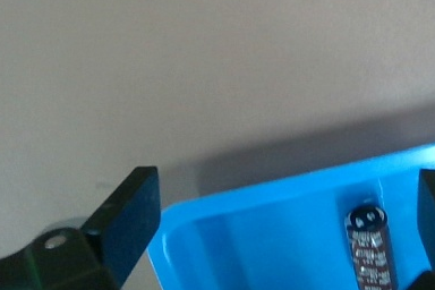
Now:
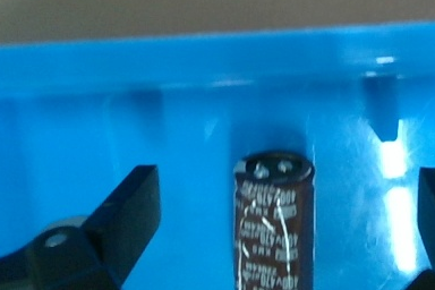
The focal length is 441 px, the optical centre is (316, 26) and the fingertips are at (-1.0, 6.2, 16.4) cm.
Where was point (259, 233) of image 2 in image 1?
[365, 254]
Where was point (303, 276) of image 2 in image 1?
[391, 271]
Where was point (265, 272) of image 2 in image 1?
[372, 271]
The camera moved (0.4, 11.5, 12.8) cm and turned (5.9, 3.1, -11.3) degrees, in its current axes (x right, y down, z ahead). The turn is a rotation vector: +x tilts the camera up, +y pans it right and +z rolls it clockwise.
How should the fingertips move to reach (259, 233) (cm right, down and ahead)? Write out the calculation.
Same point in image 1: (365, 254)
Lens distortion: small
With the camera's turn undone = (365, 254) rotated by (-5.9, -3.1, 11.3) degrees = (290, 318)
Parallax in y = 318 - 233 = 85 px
Pixels from centre = 318 - 26 = 292 px
Depth = (focal length * move down - pixels from centre * move ahead) / parallax = (441 * 11.5 - 292 * 12.8) / 85 = (5071.5 - 3737.6) / 85 = 1333.9 / 85 = 15.7 cm
Right of the camera = (x - centre x) * depth / focal length = (259 - 316) * 15.7 / 441 = -2.0 cm
Down from the camera = (y - centre y) * depth / focal length = (233 - 26) * 15.7 / 441 = 7.4 cm
Offset = (right, down, depth) - fingertips = (-2.0, 7.4, 15.7) - (-1.0, 6.2, 16.4) = (-1.0, 1.2, -0.7) cm
Is that point where the fingertips would close? maybe
